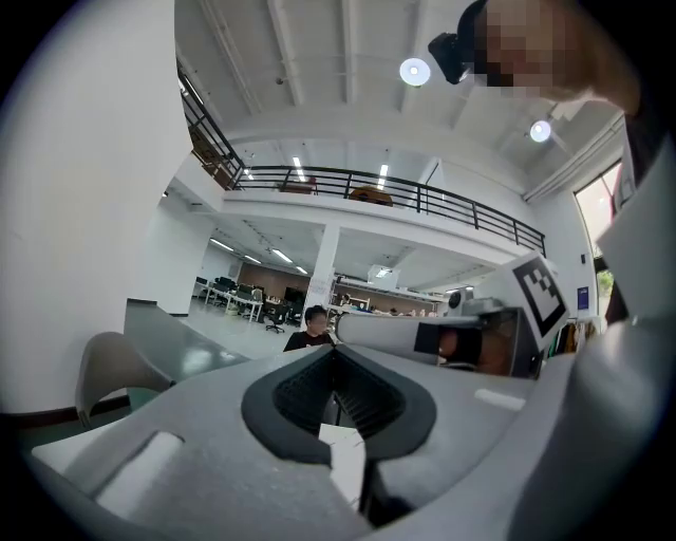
From this vantage point, how far off is the point at (324, 278)?
Approximately 2.37 m
Range to the point at (400, 260)?
Approximately 3.69 m
Not the pixel distance, the real one: how far is the point at (425, 220) from the point at (400, 260)?
Approximately 1.46 m
